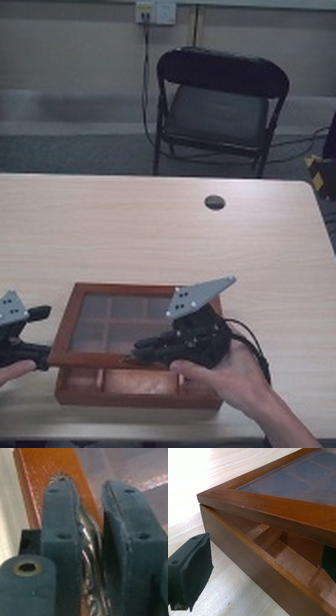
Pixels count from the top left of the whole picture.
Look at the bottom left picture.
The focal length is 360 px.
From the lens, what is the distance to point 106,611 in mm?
95

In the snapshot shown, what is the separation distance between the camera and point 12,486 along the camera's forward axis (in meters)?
0.30

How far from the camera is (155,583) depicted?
80mm

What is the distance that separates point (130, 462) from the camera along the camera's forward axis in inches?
6.90

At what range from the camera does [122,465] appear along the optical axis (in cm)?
17.3

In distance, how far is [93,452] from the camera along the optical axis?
17.3 centimetres
